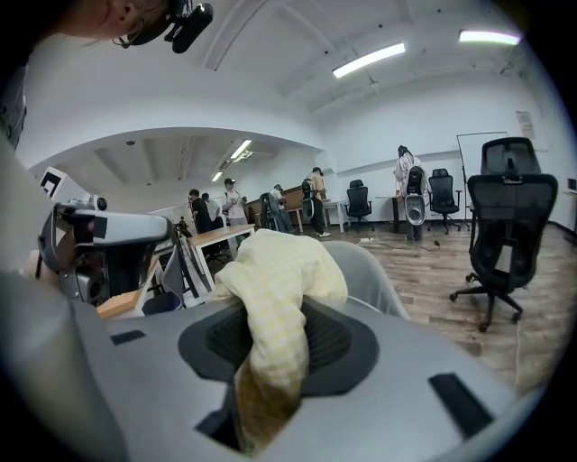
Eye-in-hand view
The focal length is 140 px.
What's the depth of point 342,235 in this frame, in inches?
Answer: 107.0 in
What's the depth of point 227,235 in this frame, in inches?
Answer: 59.0 in
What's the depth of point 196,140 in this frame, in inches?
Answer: 117.4 in
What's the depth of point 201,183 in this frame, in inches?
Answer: 215.3 in
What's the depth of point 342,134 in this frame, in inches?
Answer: 105.7 in
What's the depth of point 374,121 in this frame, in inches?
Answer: 82.6 in
